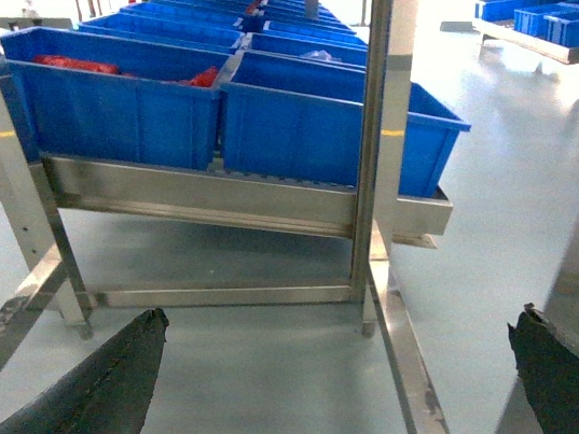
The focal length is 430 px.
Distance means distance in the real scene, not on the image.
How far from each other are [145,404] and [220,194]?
75.4 centimetres

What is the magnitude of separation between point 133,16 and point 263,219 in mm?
986

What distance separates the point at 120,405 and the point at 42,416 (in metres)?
0.017

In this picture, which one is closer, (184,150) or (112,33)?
(184,150)

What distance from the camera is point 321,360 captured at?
0.824 m

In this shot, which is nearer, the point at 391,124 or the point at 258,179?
the point at 391,124

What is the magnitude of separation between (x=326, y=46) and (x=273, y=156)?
0.793m

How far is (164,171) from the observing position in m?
0.808

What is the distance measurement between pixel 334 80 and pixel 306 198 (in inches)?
16.53

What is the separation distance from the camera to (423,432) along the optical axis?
0.474 meters

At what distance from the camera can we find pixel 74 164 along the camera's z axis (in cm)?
80.2

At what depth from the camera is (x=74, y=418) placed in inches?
2.77

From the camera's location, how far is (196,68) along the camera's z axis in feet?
3.519

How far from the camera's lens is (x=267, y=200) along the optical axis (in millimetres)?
846

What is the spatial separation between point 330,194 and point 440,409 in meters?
0.446

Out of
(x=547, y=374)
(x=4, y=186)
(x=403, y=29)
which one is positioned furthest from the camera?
(x=4, y=186)

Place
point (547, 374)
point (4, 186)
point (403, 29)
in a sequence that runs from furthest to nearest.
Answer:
point (4, 186) > point (403, 29) > point (547, 374)

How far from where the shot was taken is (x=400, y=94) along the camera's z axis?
0.639 meters

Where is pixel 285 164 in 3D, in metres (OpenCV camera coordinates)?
(-0.009, -0.106, 0.869)

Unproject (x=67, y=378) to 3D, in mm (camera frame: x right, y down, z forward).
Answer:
(-40, 29, 78)

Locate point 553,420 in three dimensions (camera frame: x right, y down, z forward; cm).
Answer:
(5.2, 4.0, 8.3)

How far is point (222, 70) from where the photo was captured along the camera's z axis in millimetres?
893

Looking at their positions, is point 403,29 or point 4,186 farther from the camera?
point 4,186
